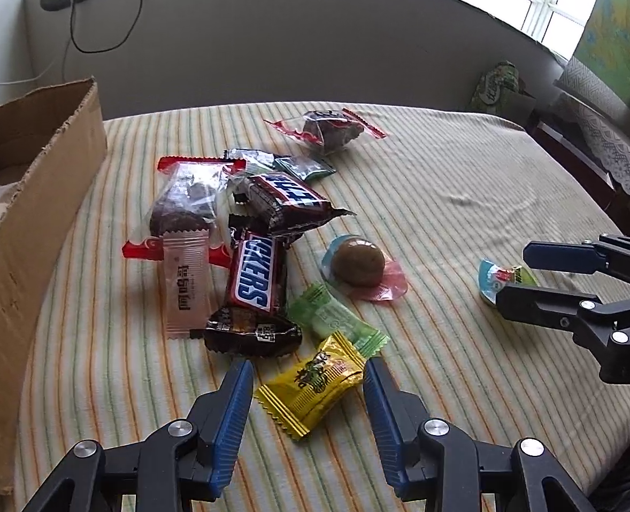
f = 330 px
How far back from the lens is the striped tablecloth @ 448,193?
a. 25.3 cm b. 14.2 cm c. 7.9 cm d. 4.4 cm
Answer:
a
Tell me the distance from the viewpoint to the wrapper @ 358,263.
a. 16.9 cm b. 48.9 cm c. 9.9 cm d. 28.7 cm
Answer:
a
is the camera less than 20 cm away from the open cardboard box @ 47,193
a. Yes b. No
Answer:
a
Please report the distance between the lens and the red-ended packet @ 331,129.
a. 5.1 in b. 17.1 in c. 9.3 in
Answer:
c
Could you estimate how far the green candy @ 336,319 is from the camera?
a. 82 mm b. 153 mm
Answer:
b
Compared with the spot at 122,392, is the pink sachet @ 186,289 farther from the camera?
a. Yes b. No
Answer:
a
